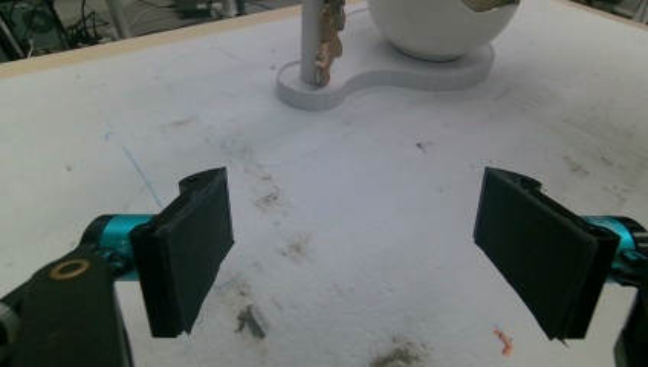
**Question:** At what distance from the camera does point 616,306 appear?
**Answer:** Approximately 6.6 inches.

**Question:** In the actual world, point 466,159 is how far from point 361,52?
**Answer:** Approximately 5.8 inches.

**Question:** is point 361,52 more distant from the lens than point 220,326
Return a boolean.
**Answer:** True

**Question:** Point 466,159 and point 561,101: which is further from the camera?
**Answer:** Point 561,101.

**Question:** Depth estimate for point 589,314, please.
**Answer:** Approximately 2.8 inches.

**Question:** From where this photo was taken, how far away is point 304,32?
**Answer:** Approximately 9.6 inches.

